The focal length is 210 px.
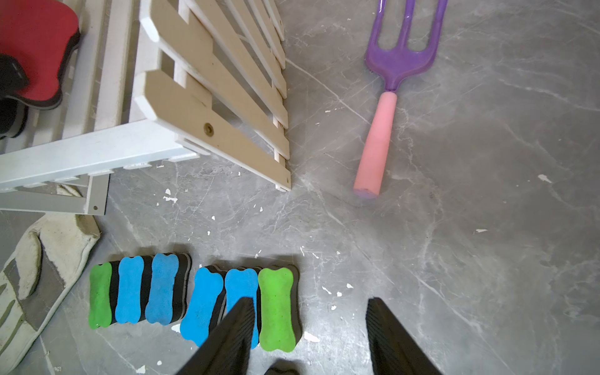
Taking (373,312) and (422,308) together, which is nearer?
(373,312)

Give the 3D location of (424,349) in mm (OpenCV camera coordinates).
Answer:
(105, 134, 188)

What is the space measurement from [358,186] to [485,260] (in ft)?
0.414

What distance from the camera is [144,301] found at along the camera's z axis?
249mm

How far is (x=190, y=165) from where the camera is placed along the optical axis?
0.284 metres

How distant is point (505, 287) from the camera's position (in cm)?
18.1

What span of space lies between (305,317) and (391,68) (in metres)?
0.261

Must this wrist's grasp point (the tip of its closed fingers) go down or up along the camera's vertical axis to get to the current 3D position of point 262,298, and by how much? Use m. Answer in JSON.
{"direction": "down", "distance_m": 0.051}

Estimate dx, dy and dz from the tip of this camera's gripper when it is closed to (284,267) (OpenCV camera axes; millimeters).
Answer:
(-22, 23, 118)

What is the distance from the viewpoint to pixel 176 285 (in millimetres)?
242

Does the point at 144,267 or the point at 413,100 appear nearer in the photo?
the point at 413,100

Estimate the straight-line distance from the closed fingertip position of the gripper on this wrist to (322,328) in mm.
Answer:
141

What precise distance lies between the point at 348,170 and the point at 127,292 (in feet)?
0.971

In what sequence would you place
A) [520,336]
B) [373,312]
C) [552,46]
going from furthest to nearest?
[552,46] > [520,336] > [373,312]

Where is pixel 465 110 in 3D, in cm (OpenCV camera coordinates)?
(16.0, -7.4, 21.2)

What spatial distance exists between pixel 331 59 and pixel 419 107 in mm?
117

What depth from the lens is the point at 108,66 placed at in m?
0.151

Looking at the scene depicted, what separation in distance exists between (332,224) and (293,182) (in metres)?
0.063

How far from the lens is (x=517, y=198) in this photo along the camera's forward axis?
0.622 ft

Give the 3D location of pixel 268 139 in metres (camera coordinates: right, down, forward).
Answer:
(-0.034, -0.042, 0.191)

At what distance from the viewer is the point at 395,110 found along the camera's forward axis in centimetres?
22.9

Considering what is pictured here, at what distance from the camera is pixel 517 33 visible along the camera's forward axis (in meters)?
0.212

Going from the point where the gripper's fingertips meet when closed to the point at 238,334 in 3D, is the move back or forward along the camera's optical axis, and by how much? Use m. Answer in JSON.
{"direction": "back", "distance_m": 0.018}

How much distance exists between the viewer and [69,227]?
306mm

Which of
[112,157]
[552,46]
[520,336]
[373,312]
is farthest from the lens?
[552,46]

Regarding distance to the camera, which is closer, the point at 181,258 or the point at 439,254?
the point at 439,254

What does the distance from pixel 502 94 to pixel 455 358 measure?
233mm
